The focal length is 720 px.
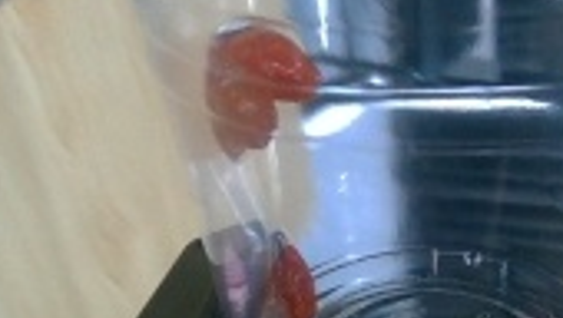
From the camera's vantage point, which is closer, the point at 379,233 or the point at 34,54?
the point at 379,233

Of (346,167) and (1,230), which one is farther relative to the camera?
(1,230)

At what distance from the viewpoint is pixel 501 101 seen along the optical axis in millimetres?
62

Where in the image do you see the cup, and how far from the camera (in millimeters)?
(488, 134), 64 millimeters

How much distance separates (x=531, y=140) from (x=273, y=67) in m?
0.02

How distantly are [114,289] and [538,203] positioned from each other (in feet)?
0.93

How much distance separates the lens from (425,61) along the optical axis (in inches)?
2.47

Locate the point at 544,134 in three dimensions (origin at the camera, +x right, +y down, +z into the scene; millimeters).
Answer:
(24, -2, 63)

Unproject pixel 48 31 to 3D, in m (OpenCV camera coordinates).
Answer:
(-0.088, -0.047, 0.294)

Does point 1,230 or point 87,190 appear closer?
point 1,230

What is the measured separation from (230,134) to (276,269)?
1.5 cm

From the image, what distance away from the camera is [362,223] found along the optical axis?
70mm

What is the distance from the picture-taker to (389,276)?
0.236ft

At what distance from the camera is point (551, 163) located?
0.06m

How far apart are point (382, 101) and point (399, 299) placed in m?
0.02

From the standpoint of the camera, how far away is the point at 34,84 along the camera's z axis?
289mm

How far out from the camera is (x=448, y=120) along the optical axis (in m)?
0.06

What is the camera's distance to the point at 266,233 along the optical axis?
0.07 metres
